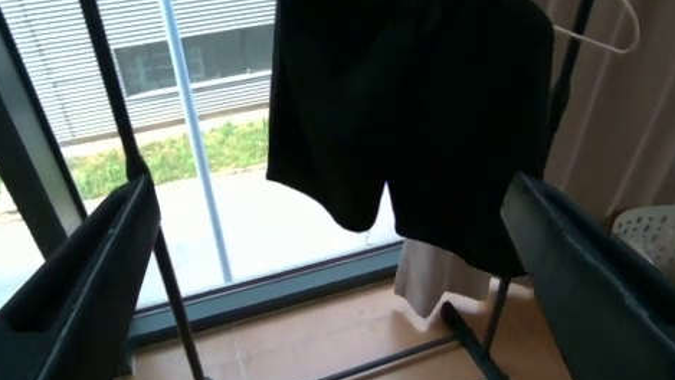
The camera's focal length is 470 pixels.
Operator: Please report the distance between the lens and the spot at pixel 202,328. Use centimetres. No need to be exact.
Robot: Approximately 142 centimetres
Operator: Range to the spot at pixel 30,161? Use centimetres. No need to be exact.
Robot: Approximately 101 centimetres
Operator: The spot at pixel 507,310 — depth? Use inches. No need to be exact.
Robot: Approximately 59 inches
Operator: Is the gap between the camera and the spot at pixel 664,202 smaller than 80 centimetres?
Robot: No
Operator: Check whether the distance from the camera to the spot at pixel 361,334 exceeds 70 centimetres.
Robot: Yes
